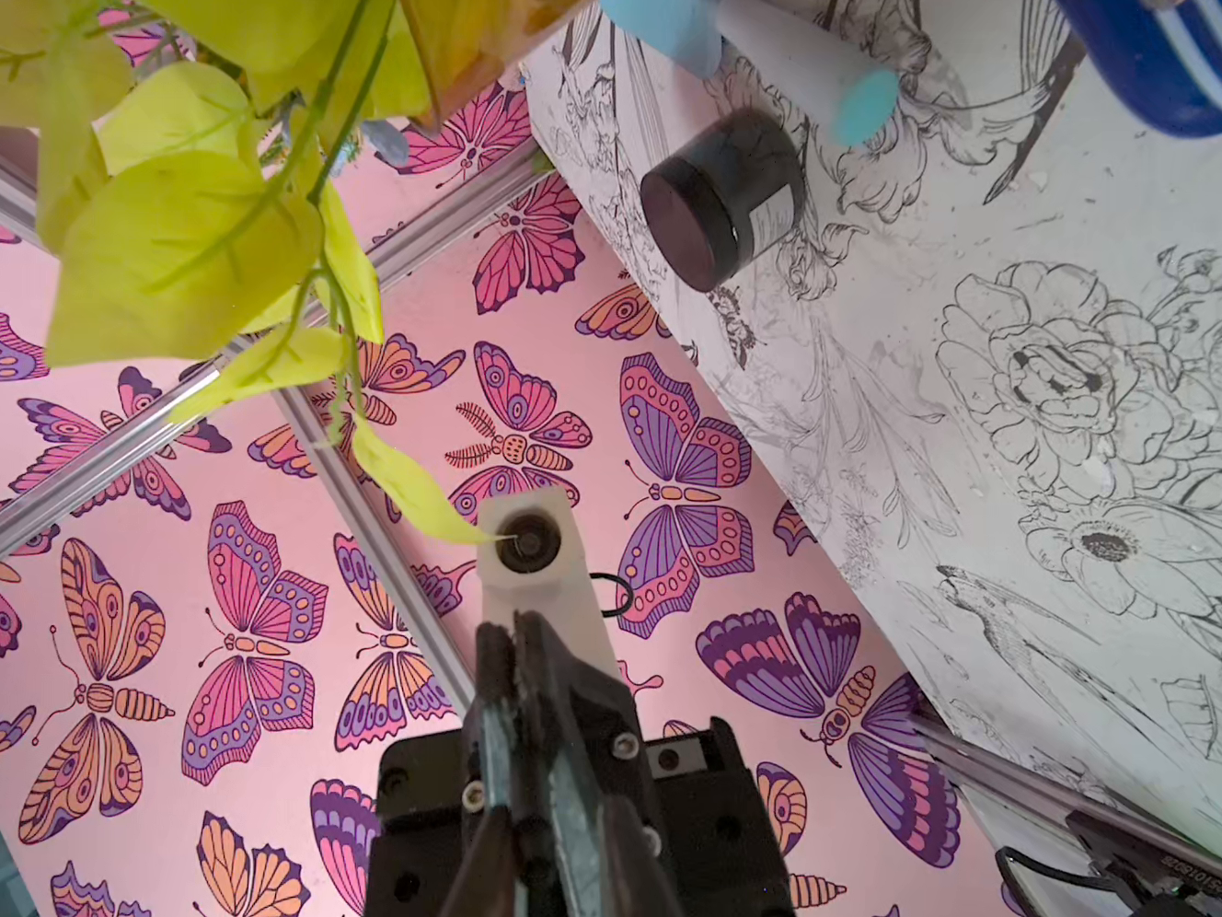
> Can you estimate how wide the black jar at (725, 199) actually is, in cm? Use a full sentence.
Side to side, the width of the black jar at (725, 199) is about 5.6 centimeters.
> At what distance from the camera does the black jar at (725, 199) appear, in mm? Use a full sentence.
The depth of the black jar at (725, 199) is 313 millimeters.
